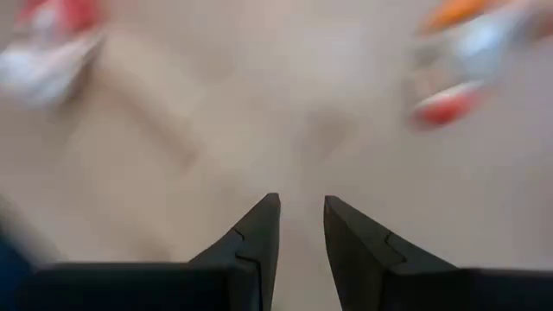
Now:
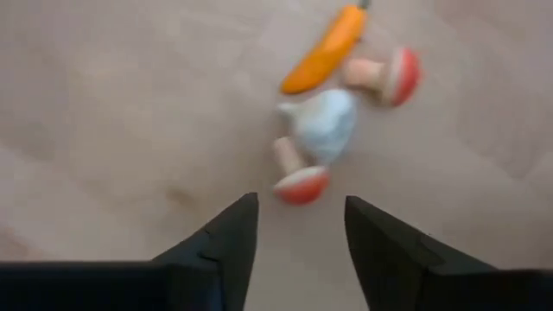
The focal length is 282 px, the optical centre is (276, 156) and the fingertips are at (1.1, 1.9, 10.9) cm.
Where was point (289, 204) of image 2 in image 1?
[427, 125]
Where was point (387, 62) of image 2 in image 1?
out of view
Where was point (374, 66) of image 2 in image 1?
out of view
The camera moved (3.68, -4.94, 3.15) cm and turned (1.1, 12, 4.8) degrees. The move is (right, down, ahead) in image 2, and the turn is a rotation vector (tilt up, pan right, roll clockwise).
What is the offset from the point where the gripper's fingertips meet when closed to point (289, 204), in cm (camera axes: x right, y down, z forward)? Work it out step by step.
Same point in image 1: (427, 125)
Lens distortion: small
Corrected for the turn = (427, 125) rotated by (-1.1, -12, -4.8) degrees = (355, 124)
Shift in y = 124 - 204 = -80 px
Pixels from centre = 124 - 156 = -32 px
Depth = (focal length * move down - pixels from centre * move ahead) / shift = (282 * (-4.94) - (-32) * 3.15) / (-80) = (-1393.08 - (-100.8)) / (-80) = -1292.28 / (-80) = 16.2 cm
Right of the camera = (x - centre x) * depth / focal length = (289 - 276) * 16.2 / 282 = 0.7 cm
Down from the camera = (y - centre y) * depth / focal length = (204 - 156) * 16.2 / 282 = 2.8 cm
Offset = (right, down, depth) - fingertips = (0.7, 2.8, 16.2) - (1.1, 1.9, 10.9) = (-0.4, 0.9, 5.3) cm
Between the fingers? no
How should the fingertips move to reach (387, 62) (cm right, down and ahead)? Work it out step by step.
Same point in image 1: out of view, so can't triangulate
Depth ~ 13.6 cm
Right of the camera = (x - centre x) * depth / focal length = (387 - 276) * 13.6 / 282 = 5.4 cm
Down from the camera = (y - centre y) * depth / focal length = (62 - 156) * 13.6 / 282 = -4.5 cm
Offset = (right, down, depth) - fingertips = (5.4, -4.5, 13.6) - (1.1, 1.9, 10.9) = (4.3, -6.4, 2.7) cm
Between the fingers? no
